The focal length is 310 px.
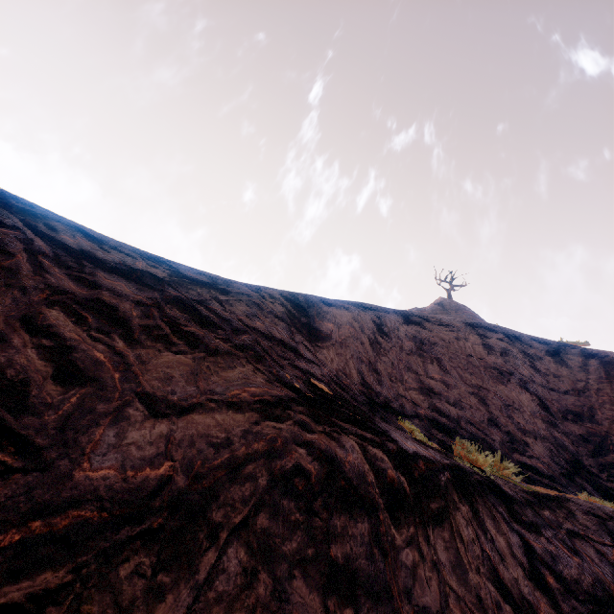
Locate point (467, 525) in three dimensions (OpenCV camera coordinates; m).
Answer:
(1.66, 2.26, 3.18)

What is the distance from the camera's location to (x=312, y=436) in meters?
2.95

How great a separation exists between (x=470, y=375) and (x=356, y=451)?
7.83m

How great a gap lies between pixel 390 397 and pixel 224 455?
5440 mm

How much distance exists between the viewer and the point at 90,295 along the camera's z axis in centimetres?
336

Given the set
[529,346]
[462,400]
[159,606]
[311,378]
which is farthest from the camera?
[529,346]

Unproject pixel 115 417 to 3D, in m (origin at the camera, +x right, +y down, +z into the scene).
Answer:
(-1.46, 0.84, 2.34)

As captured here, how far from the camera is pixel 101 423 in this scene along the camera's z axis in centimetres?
224

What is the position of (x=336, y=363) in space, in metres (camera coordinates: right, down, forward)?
(0.64, 1.23, 6.75)

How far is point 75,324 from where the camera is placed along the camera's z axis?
291 centimetres

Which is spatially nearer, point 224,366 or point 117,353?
point 117,353

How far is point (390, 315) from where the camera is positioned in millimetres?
10797

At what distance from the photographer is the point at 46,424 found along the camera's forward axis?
203 cm

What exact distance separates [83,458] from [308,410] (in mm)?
2069

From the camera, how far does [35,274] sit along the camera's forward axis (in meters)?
3.11

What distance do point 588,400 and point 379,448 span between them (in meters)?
10.7

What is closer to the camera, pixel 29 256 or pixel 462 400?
pixel 29 256

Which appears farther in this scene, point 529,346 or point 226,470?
point 529,346

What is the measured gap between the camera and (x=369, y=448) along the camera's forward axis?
3.18 metres

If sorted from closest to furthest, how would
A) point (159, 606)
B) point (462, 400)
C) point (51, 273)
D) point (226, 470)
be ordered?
point (159, 606) → point (226, 470) → point (51, 273) → point (462, 400)

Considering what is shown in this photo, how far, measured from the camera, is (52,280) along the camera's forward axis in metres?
3.19

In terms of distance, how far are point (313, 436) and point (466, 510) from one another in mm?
1987

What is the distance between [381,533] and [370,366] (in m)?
5.32
